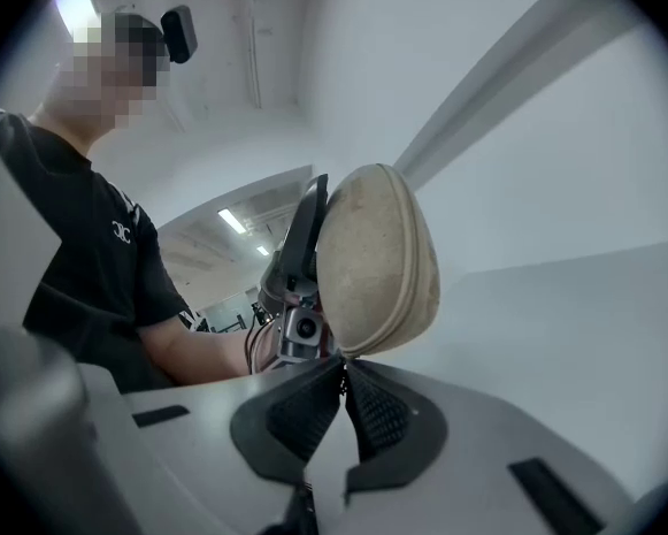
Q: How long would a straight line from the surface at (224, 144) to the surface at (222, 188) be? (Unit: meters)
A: roughly 0.56m
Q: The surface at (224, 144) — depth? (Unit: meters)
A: 1.47m or so.
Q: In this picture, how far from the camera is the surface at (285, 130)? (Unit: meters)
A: Maybe 1.65m.
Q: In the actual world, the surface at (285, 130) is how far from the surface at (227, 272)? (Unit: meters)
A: I get 5.76m.
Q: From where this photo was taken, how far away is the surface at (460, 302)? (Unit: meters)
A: I'd say 0.63m.
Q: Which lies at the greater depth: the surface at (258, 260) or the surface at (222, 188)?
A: The surface at (258, 260) lies farther out.
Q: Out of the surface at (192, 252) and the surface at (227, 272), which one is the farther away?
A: It would be the surface at (227, 272).
